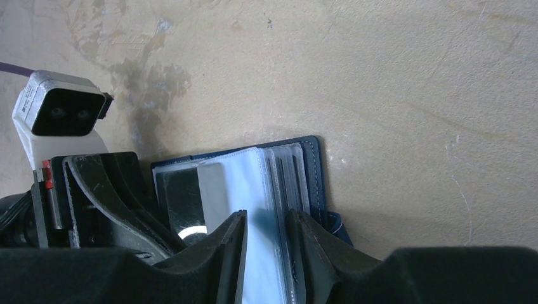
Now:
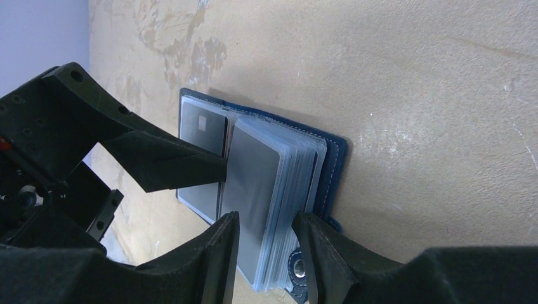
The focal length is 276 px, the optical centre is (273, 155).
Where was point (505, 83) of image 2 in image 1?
[446, 144]
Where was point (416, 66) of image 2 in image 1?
[379, 122]
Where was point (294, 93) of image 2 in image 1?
[266, 131]
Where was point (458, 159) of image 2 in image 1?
[413, 200]
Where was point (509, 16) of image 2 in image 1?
[447, 94]
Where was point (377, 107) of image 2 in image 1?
[346, 152]
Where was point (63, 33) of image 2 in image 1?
out of view
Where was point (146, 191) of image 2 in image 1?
moved
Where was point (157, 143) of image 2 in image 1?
moved
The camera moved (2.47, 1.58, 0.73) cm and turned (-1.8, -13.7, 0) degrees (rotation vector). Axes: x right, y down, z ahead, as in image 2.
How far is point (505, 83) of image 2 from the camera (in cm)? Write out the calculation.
Same point in image 1: (446, 144)
Lens distortion: small
Without the rotation = (446, 144) rotated by (1.8, 13.7, 0) degrees = (557, 132)
Shift in x = 557 - 505 = 52 px
Pixels from centre = 557 - 273 = 284 px
Depth = (focal length · move right - pixels from centre · move ahead) / shift = (276 · 2.47 - 284 · 0.73) / 52 = (681.72 - 207.32) / 52 = 474.4 / 52 = 9.1 cm
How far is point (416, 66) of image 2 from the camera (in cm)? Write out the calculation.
Same point in image 1: (379, 122)
Lens distortion: small
Without the rotation = (379, 122) rotated by (1.8, 13.7, 0) degrees = (465, 108)
Shift in x = 465 - 416 = 49 px
Pixels from centre = 465 - 273 = 192 px
Depth = (focal length · move right - pixels from centre · move ahead) / shift = (276 · 2.47 - 192 · 0.73) / 49 = (681.72 - 140.16) / 49 = 541.56 / 49 = 11.1 cm
